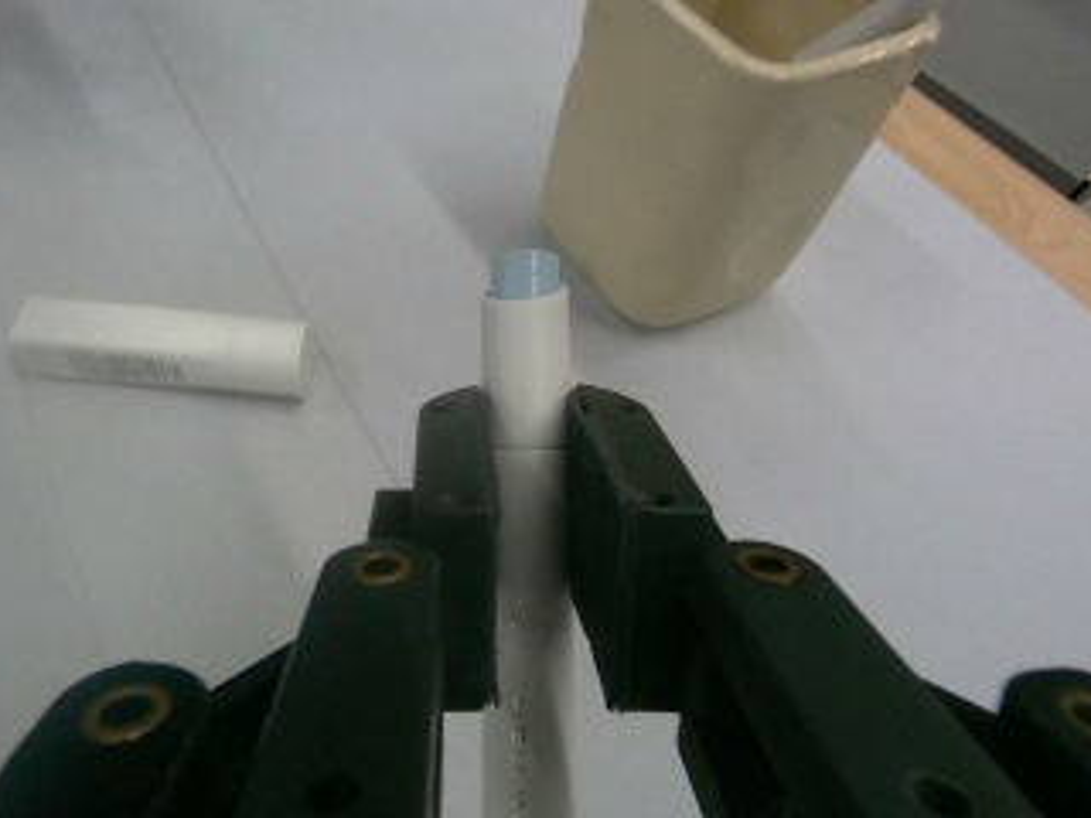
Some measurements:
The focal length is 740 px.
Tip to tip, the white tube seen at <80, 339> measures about 8.9 cm.
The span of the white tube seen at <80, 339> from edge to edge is 2.2 cm.
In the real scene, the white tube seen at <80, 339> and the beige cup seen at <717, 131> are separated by 19.2 cm, point to point.
